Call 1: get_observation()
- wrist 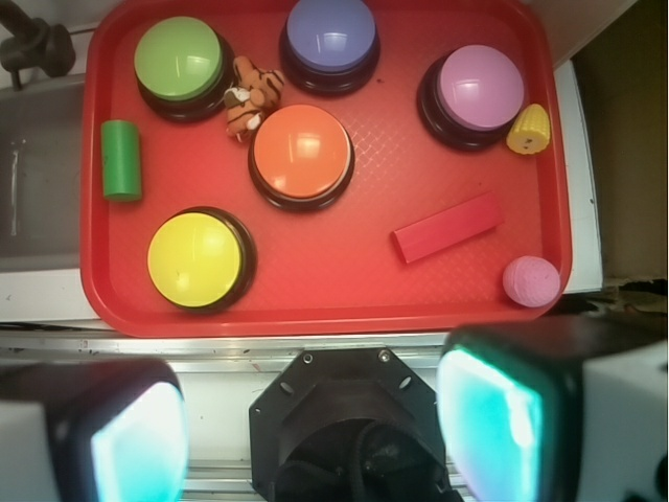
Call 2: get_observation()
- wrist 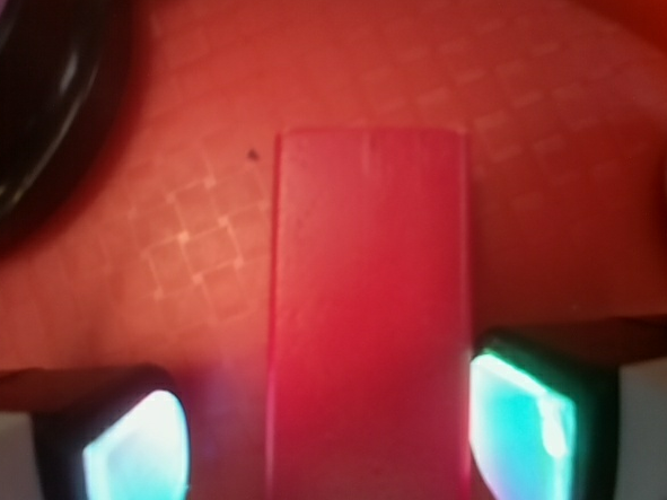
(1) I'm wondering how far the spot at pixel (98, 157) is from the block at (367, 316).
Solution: I'd say 0.063 m.
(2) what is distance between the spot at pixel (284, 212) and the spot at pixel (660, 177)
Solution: Somewhere around 0.073 m.
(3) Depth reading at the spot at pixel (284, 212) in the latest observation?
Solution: About 0.057 m from the camera.
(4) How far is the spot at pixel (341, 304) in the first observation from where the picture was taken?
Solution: Around 0.294 m.
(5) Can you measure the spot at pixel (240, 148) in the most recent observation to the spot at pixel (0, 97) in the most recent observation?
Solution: roughly 0.041 m
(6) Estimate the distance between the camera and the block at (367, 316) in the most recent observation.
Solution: The camera is 0.056 m from the block at (367, 316) in the most recent observation.
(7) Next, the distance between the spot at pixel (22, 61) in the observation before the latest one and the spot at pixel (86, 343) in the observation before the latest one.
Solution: They're about 0.266 m apart.
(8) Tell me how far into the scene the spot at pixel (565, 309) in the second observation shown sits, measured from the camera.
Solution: Maybe 0.067 m.
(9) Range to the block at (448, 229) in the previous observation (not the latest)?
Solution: Estimated at 0.284 m.
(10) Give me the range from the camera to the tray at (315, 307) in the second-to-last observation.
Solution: 0.293 m, roughly.
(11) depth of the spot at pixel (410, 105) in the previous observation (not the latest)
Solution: That's 0.302 m.
